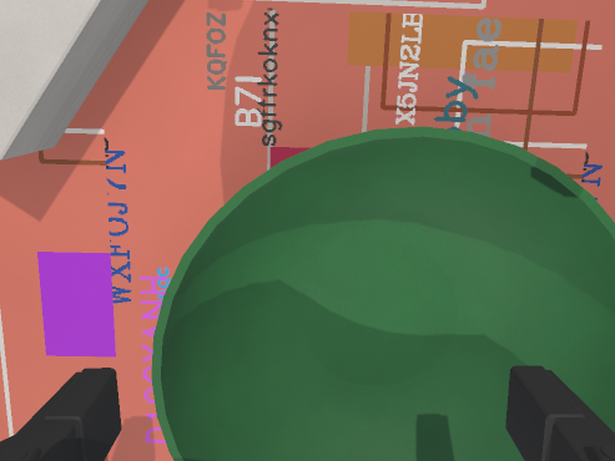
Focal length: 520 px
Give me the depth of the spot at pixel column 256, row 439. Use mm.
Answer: The camera is 212mm from the spot at pixel column 256, row 439.
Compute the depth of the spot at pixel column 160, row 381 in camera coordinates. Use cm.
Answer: Its depth is about 17.1cm.
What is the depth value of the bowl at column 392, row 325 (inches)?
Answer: About 8.8in.
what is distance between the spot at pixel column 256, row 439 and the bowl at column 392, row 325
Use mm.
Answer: I get 72mm.
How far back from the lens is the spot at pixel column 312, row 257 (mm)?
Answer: Its depth is about 212mm.
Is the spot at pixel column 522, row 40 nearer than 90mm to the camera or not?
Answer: no
